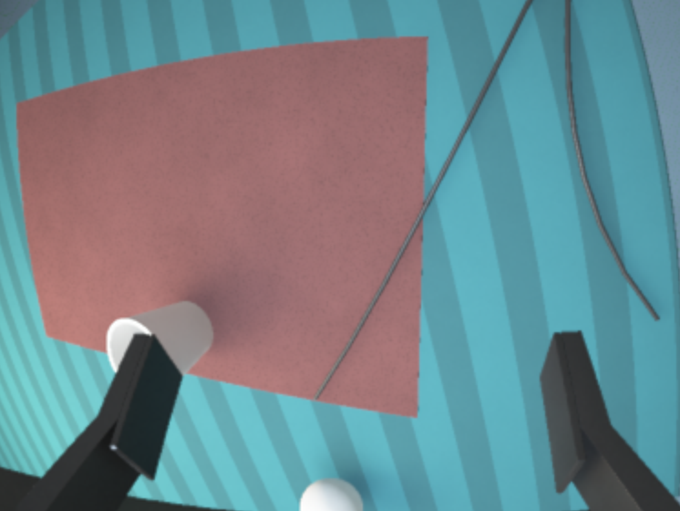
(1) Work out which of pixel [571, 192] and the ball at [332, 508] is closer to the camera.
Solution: Pixel [571, 192].
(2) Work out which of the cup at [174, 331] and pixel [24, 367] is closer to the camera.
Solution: The cup at [174, 331].
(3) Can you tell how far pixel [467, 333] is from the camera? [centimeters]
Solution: 34 cm.
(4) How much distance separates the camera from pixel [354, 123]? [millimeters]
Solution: 335 mm.
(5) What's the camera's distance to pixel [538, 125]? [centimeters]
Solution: 29 cm.
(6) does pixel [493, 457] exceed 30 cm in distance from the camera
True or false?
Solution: True.
